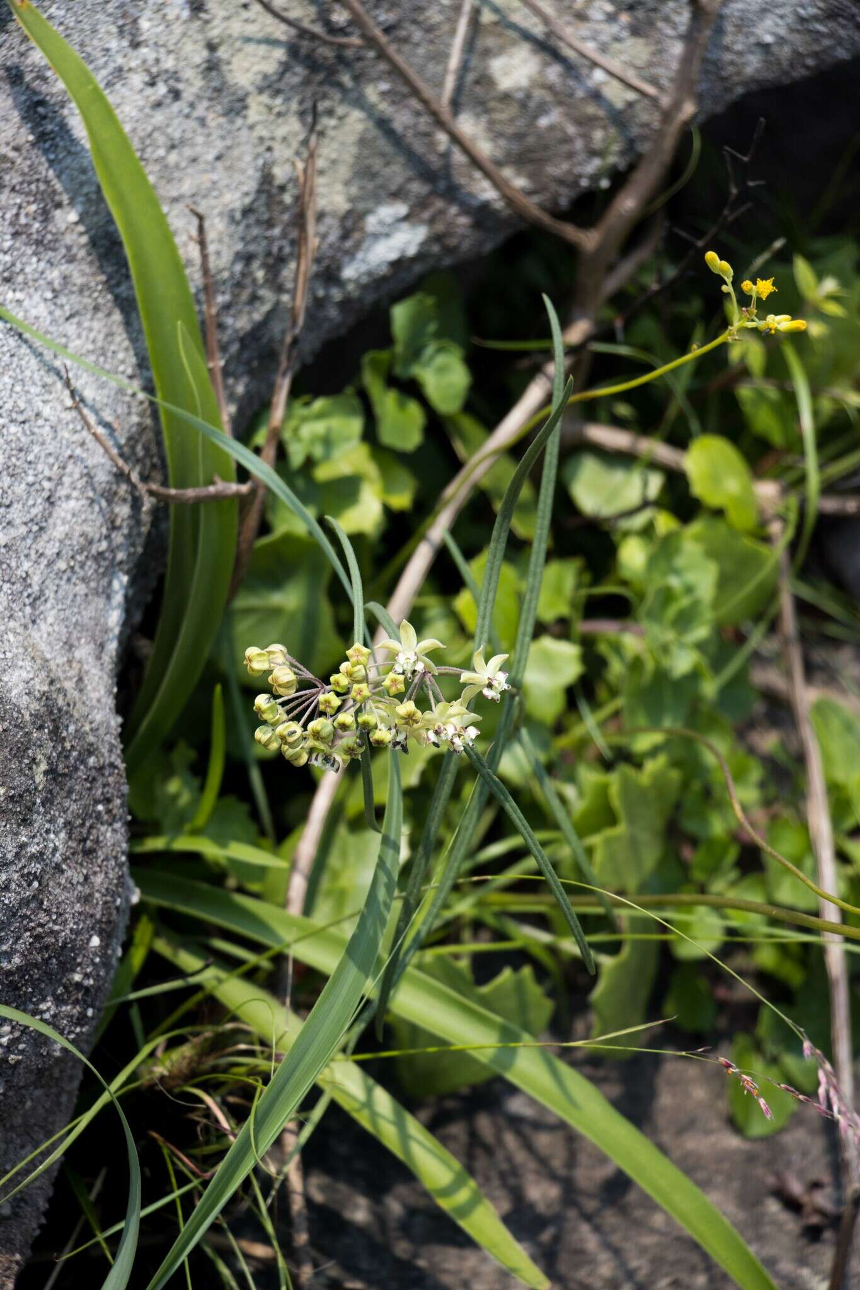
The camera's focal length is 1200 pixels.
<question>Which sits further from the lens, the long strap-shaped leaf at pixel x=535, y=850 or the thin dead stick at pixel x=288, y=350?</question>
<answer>the thin dead stick</answer>
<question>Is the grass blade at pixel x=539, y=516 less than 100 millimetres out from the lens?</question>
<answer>no</answer>
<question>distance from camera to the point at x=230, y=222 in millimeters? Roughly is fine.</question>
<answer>332 millimetres</answer>
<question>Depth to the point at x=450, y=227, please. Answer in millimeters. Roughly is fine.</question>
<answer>380 millimetres</answer>
